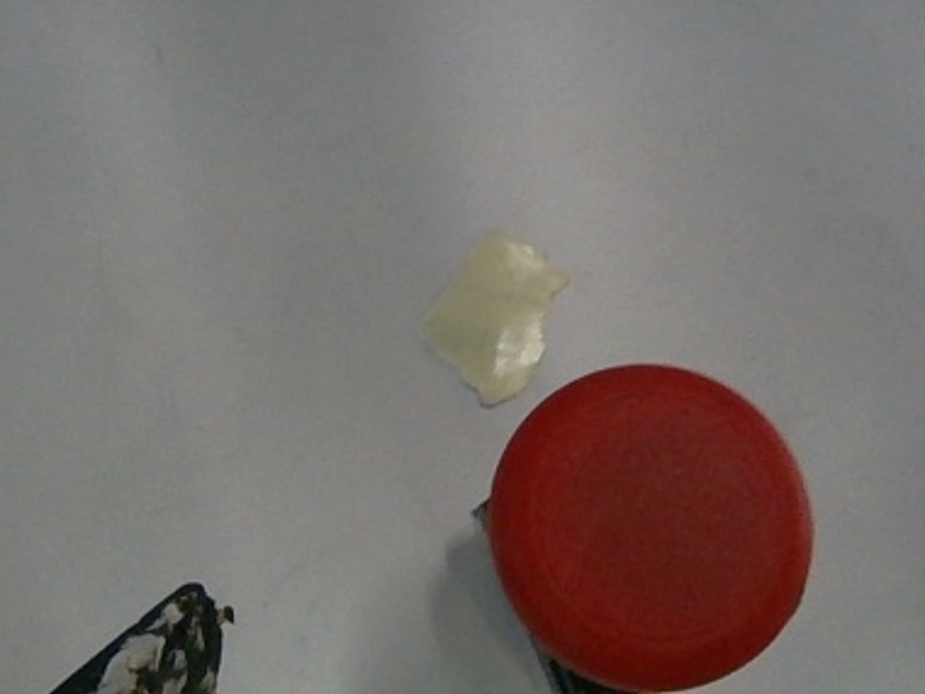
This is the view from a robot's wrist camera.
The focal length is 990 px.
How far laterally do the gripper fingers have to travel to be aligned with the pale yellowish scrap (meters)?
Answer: left by 0.018 meters
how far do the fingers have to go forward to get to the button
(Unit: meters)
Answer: 0.012 meters
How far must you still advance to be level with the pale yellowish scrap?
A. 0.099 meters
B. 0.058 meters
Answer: A
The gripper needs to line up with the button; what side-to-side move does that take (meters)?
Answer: right by 0.003 meters
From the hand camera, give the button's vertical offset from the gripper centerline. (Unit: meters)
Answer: up by 0.003 meters
